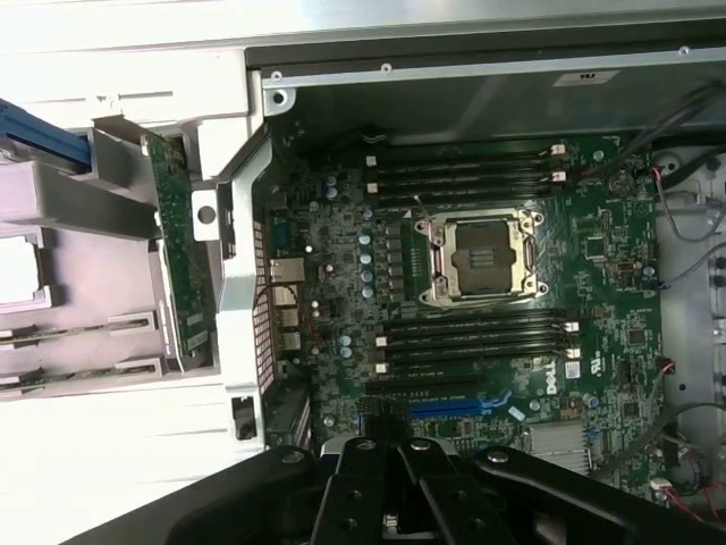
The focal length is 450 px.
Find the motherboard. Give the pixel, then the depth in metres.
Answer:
[342, 227], 0.352 metres

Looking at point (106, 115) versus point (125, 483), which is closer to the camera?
point (106, 115)

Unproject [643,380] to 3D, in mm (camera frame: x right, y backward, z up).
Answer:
(228, -358, -83)

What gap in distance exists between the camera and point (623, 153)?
0.299 m

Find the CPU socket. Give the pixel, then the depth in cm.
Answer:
(482, 258), 35.1 cm

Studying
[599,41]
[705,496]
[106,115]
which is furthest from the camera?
[705,496]

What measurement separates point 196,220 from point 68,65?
27.1 centimetres

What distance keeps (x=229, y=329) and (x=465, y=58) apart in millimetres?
165

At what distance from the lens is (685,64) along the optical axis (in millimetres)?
210

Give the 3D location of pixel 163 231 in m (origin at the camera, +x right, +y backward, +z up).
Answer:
(-0.127, -0.286, 0.030)

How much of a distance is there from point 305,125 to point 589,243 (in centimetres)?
24.1

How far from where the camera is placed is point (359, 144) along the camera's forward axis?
33.7cm

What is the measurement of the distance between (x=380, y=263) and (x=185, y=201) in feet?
0.497

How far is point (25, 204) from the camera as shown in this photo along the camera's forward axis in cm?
22.5

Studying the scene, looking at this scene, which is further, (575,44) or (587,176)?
(587,176)

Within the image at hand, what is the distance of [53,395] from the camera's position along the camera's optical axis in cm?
36.7

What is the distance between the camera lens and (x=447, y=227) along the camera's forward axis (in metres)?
0.349

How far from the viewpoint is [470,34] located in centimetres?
20.3

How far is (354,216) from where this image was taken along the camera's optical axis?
35.2cm
